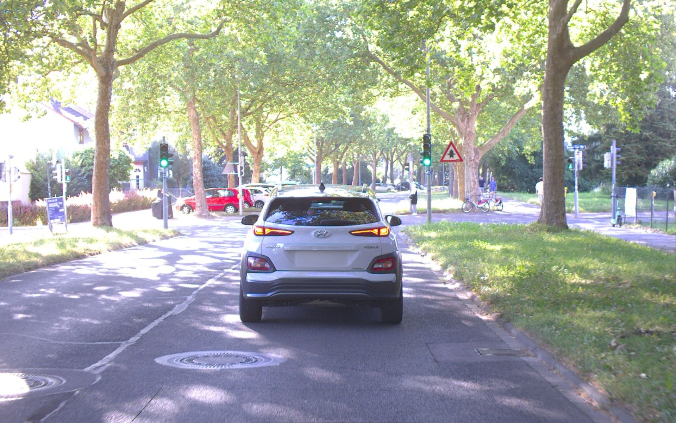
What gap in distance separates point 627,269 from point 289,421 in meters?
11.8

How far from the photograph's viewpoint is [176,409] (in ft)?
27.7

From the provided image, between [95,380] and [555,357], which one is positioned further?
[555,357]

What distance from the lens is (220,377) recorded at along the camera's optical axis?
9798 millimetres

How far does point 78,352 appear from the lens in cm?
1130

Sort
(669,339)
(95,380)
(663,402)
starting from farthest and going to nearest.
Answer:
(669,339), (95,380), (663,402)

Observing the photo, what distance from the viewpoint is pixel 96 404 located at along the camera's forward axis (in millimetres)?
8604

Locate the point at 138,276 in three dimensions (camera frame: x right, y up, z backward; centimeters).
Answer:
(-338, -118, -2065)

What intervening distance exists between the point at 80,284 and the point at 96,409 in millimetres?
10662

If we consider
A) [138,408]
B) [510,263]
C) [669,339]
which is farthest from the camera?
[510,263]

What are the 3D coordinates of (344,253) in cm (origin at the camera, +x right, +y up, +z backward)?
(9, -49, -1278)

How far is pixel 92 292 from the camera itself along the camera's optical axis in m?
17.7

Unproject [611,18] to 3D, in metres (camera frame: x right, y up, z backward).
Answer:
(8.33, 5.64, -36.41)

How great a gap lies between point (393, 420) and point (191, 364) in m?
3.03

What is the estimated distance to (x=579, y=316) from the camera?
12976 millimetres

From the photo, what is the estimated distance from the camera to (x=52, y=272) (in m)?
21.7

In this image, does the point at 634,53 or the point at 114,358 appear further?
the point at 634,53

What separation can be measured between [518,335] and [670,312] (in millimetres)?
1581

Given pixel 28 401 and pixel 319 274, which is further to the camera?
pixel 319 274

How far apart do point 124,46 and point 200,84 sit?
16361 millimetres

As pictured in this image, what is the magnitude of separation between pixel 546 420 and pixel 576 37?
24.3 metres

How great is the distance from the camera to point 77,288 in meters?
18.6

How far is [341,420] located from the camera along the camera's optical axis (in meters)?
8.05
